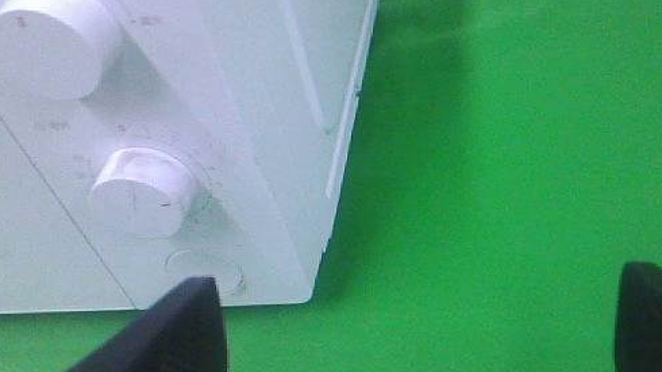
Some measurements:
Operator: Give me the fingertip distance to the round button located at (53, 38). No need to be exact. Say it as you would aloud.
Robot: sixteen centimetres
